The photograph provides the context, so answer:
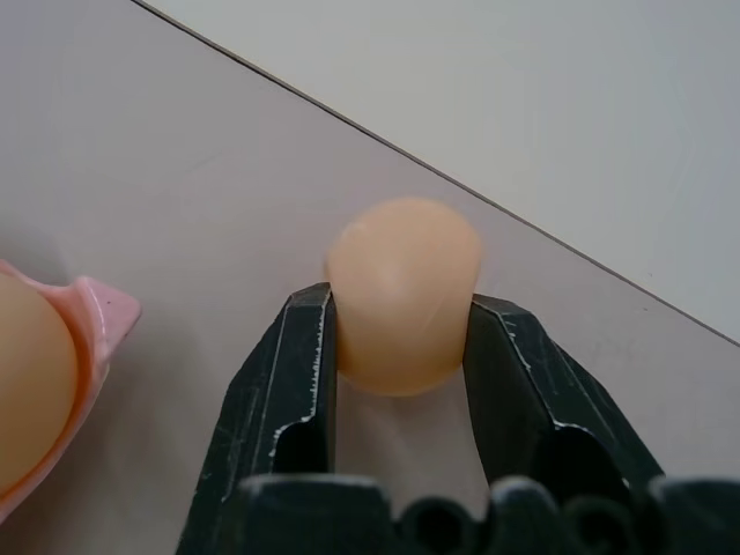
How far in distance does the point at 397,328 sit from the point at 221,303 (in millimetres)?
53

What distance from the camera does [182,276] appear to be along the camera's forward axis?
11.6cm

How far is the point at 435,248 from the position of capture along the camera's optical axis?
89mm

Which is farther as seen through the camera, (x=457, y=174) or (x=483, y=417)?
(x=457, y=174)

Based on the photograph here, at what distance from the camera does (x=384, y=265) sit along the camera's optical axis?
0.281 feet

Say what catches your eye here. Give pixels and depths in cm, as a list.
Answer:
- loose egg (405,279): 8.4 cm

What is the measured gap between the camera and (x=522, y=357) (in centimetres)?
6.8

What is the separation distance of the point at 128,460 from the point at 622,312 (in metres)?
0.139

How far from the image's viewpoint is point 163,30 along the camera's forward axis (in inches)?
6.37

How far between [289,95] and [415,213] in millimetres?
90

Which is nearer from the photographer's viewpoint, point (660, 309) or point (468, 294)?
point (468, 294)

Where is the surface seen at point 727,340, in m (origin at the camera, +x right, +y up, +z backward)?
(0.116, -0.020, -0.144)

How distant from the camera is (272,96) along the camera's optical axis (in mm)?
157

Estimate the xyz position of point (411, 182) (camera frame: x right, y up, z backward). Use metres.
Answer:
(0.015, 0.031, -0.150)

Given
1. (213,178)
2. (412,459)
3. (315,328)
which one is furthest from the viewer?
(213,178)

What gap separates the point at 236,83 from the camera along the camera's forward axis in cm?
15.7

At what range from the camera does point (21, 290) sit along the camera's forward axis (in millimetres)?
85
